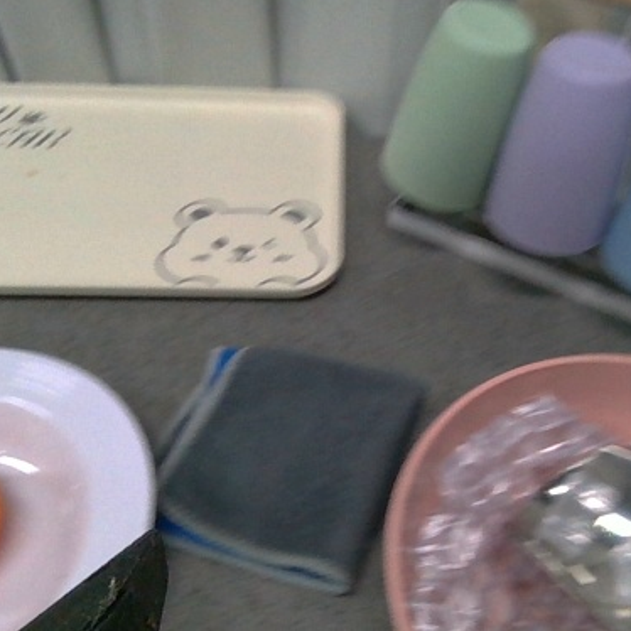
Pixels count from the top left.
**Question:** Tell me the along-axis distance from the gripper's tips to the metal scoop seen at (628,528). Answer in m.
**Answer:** The metal scoop seen at (628,528) lies ahead of the gripper tips, along the gripper axis, by 0.128 m.

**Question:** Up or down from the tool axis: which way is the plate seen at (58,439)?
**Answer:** In the end effector's frame, pointing straight at the plate seen at (58,439) requires the gripper to move down.

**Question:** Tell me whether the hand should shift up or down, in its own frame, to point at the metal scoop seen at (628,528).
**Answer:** In the gripper's own frame, the vertical direction toward the metal scoop seen at (628,528) is down.

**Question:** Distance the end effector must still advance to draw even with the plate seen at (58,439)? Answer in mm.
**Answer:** Along the gripper's pointing direction, the plate seen at (58,439) lies ahead of the fingertips by 219 mm.

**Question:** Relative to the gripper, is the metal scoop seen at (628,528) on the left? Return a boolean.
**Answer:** false

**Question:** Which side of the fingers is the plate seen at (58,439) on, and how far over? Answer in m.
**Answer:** To be in line with the plate seen at (58,439), the fingertips should slide 0.175 m left.

